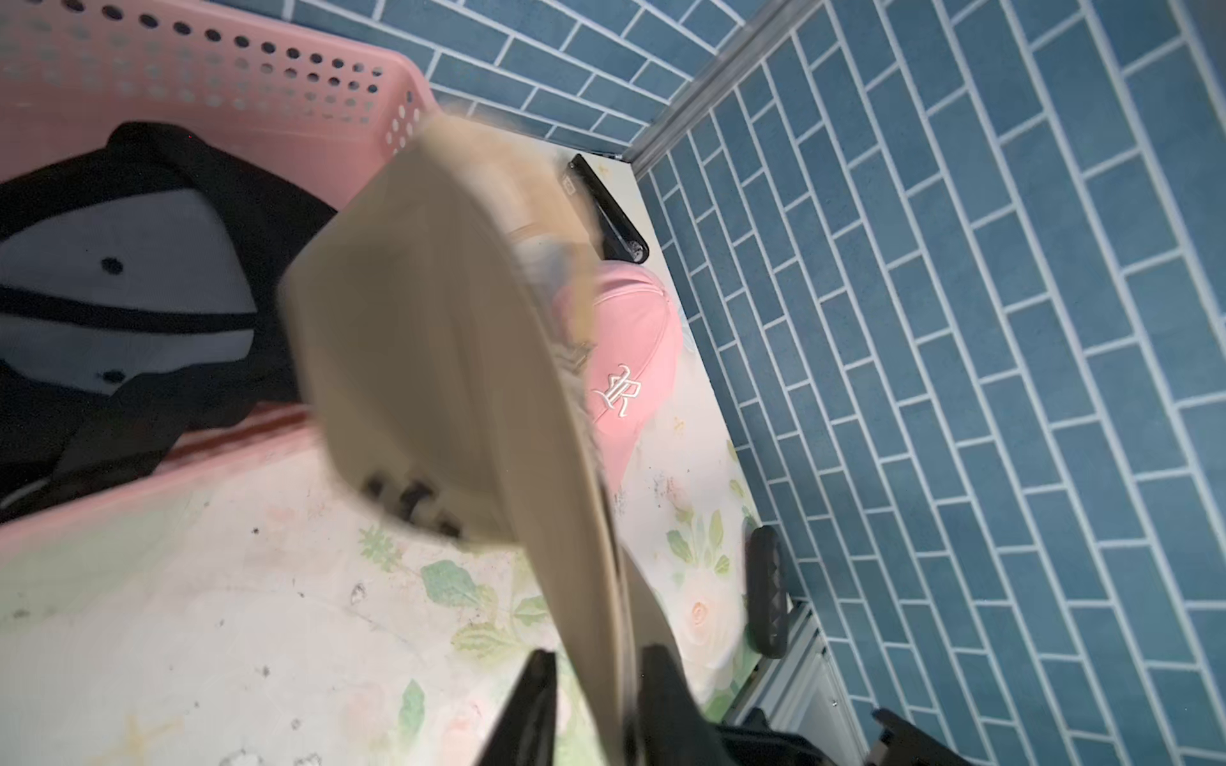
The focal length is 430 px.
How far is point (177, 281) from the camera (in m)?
0.264
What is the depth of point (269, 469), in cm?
28.4
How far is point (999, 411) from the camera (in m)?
0.486
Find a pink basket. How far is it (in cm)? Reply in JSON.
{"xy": [308, 102], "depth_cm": 33.3}
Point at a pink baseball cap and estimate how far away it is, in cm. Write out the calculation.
Position in the image: (632, 362)
Endpoints: (621, 481), (644, 266)
Size in pixels = sqrt((644 - 621)^2 + (481 - 266)^2) = 216 px
Physical size ≈ 22.3 cm
Depth = focal length * physical size / size in pixels = 430 * 22.3 / 216 = 44.4 cm
